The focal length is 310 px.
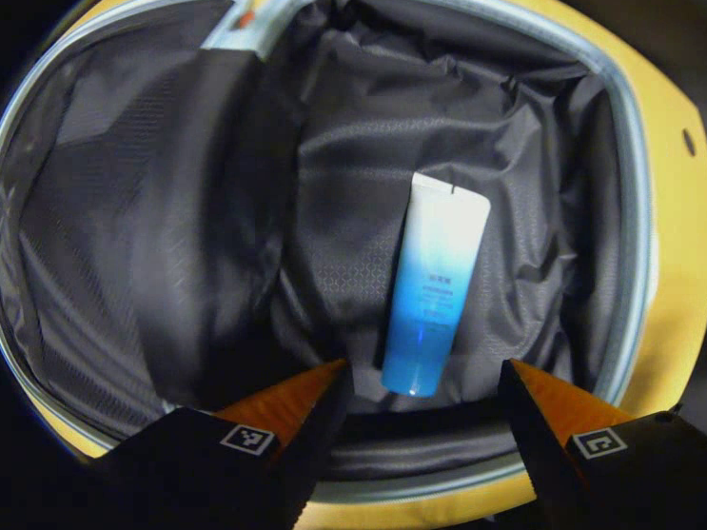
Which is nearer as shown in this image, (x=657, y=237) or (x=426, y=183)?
(x=426, y=183)

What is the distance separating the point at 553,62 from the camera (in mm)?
124

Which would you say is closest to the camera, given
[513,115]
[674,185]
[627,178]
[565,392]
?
[565,392]

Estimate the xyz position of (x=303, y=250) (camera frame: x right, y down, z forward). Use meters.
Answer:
(-0.026, -0.008, 0.156)

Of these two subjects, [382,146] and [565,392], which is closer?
[565,392]

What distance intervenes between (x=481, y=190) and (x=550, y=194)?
0.06 metres

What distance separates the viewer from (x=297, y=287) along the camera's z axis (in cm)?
16.0

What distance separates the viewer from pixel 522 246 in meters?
0.17

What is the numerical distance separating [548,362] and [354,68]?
259 mm

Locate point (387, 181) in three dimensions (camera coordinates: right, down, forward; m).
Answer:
(0.017, -0.050, 0.155)

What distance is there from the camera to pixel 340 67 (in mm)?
140

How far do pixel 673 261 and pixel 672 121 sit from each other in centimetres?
24.0

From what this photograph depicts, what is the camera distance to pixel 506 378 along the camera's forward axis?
121mm

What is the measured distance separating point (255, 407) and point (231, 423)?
2.0 cm

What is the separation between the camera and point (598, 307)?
0.15 meters

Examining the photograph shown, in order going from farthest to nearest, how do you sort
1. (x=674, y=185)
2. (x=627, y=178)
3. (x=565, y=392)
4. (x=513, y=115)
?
(x=674, y=185) > (x=513, y=115) > (x=627, y=178) > (x=565, y=392)

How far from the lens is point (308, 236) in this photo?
15.5cm

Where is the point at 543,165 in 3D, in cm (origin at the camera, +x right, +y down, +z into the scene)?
(12.4, -7.7, 16.4)

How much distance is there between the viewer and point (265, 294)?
155 mm

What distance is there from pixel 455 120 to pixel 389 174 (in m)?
0.06

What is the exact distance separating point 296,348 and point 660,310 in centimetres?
40.6

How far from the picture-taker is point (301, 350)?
16.5cm

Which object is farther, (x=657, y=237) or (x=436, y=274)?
(x=657, y=237)
